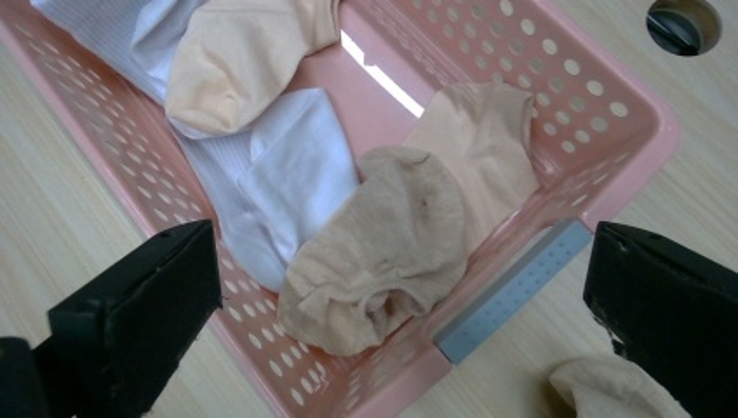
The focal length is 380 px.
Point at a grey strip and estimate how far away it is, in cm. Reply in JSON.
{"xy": [514, 289], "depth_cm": 15.3}
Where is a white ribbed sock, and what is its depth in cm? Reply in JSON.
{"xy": [277, 183], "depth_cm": 22.2}
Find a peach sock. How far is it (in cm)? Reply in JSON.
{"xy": [235, 70], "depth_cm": 22.9}
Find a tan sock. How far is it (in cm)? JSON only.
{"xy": [383, 253], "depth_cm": 19.9}
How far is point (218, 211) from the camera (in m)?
0.234
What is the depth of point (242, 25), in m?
0.235
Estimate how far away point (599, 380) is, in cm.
22.3
